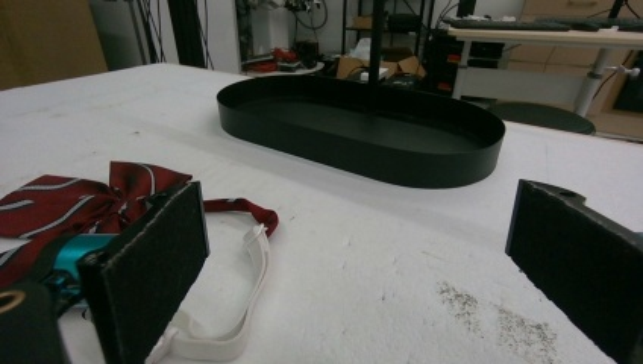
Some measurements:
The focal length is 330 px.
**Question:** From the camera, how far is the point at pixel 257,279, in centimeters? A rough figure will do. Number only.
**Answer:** 17

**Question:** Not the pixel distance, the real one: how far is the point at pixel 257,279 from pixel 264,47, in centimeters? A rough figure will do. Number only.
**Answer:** 319

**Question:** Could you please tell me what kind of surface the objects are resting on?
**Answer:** A white tabletop.

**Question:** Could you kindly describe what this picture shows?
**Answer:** Between two black gripper fingers, a white surface holds a striped red bow tie on the left and a black oval tray-like object further back, with a cluttered workspace in the background.

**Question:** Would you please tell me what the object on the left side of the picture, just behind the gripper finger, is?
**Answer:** It is a dark red bow tie with light stripes and a neck strap.

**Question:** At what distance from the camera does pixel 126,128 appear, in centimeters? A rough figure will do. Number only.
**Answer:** 35

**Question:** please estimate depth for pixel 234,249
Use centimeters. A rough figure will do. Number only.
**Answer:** 19

